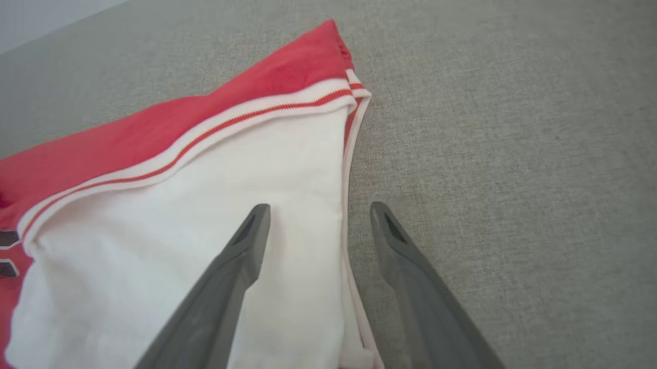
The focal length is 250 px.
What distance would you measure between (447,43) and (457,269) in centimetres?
12.8

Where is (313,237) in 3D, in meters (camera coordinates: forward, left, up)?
(0.113, 0.007, -0.016)

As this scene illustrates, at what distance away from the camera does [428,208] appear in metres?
0.113

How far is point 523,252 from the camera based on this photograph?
0.101 metres

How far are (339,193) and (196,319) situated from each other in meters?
0.075

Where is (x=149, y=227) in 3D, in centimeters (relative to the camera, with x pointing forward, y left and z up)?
(13.2, 9.7, -1.4)

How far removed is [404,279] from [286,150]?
0.085 m

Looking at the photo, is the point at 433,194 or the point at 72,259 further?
the point at 72,259

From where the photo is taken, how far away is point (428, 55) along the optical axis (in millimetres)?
143

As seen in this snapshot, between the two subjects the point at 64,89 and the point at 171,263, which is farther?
the point at 64,89

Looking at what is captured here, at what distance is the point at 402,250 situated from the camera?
82 mm

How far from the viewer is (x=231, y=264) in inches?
3.10

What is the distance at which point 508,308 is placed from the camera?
0.312ft

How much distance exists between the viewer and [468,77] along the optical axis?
0.437 ft

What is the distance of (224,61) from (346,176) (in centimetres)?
12.9

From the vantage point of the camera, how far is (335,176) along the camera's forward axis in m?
0.119

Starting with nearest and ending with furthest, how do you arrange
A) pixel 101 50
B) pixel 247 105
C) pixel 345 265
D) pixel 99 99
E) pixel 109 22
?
1. pixel 345 265
2. pixel 247 105
3. pixel 99 99
4. pixel 101 50
5. pixel 109 22

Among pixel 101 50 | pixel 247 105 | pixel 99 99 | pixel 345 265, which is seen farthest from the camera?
pixel 101 50

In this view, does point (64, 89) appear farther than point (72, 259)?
Yes

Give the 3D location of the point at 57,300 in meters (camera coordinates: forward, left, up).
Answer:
(0.129, 0.150, -0.054)

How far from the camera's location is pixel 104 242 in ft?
0.441

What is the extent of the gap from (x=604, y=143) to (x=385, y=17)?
0.460 ft
